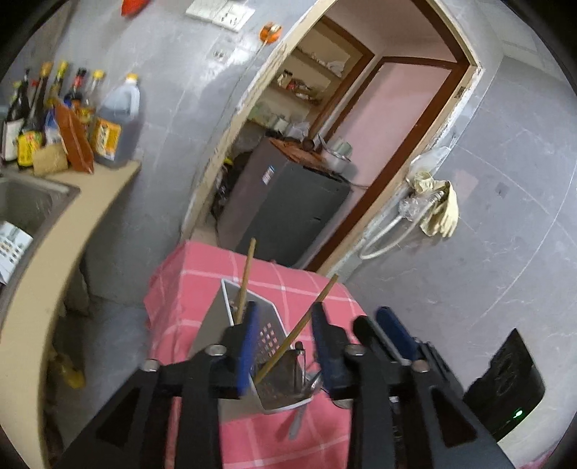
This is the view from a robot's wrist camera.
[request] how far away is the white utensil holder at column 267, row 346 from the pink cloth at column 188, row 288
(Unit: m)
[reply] I'd say 0.188 m.
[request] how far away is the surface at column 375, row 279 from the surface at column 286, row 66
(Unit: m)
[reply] I'd say 1.818 m.
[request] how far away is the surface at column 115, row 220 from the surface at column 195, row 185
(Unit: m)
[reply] I'd say 0.329 m.
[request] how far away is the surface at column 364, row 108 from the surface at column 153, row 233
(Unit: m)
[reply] I'd say 1.646 m.
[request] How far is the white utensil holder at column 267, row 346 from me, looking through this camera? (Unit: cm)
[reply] That's 22.7 cm.
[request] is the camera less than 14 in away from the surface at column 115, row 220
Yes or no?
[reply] no
